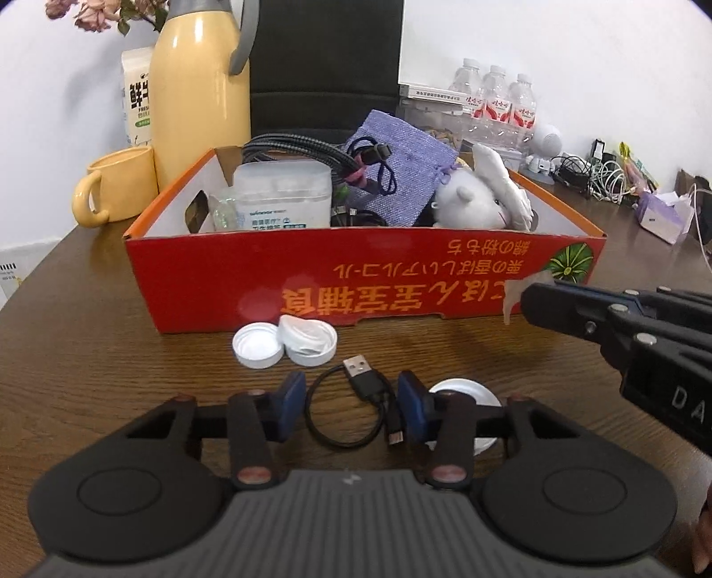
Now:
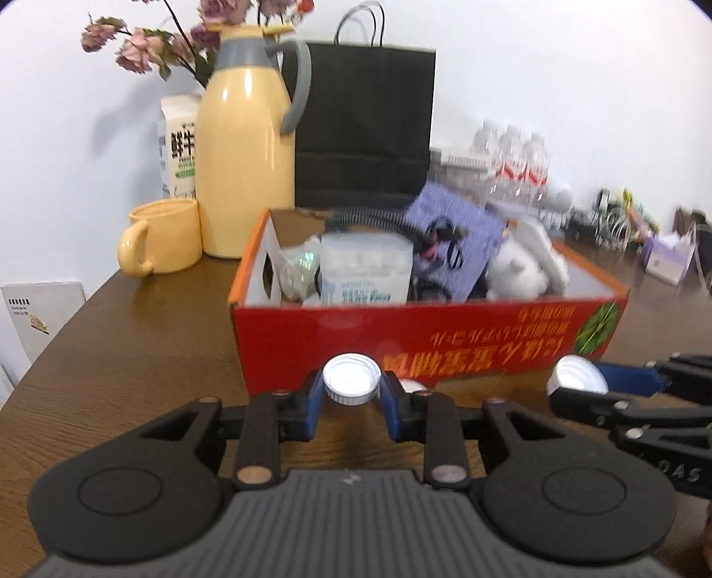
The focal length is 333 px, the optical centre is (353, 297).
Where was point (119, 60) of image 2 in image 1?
[78, 23]
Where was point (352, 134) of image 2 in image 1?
[315, 71]
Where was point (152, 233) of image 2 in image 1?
[105, 182]
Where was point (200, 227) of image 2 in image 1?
[155, 173]
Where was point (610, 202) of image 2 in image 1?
[605, 154]
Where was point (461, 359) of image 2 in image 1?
[380, 296]
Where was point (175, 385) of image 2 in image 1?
[101, 325]
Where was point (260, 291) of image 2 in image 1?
[178, 225]
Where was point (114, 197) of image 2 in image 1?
[89, 153]
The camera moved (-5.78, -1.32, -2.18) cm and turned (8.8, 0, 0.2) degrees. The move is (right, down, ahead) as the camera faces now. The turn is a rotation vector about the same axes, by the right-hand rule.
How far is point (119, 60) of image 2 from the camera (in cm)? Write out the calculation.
Match in image 1: (78, 23)
Lens distortion: too large to triangulate
Estimated depth ≈ 28.6 cm
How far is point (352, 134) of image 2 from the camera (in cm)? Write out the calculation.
Match in image 1: (315, 71)
Lens distortion: too large to triangulate
Estimated depth ≈ 50.0 cm
